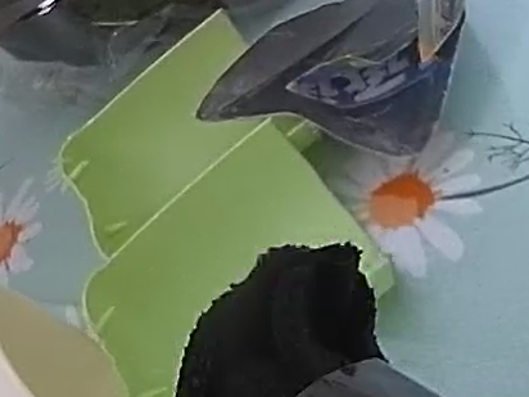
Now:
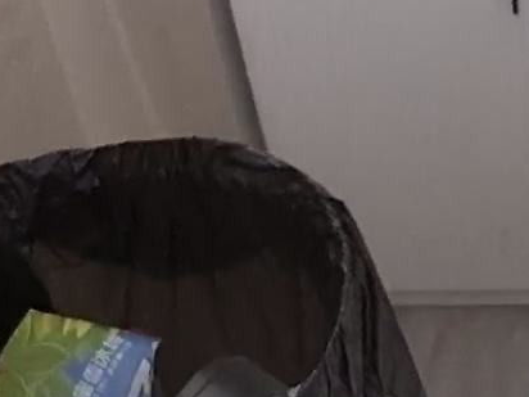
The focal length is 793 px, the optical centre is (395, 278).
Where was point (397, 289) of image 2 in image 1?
out of view
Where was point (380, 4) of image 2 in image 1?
out of view
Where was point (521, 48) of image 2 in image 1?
out of view
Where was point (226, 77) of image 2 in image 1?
out of view
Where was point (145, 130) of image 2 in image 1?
out of view
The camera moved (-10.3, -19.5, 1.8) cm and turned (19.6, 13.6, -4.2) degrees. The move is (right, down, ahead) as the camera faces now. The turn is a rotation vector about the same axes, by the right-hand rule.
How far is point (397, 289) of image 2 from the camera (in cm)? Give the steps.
Match in image 1: out of view, so can't triangulate
Estimated depth: about 160.8 cm
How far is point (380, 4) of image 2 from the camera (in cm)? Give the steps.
Match in image 1: out of view, so can't triangulate
Estimated depth: about 121.7 cm
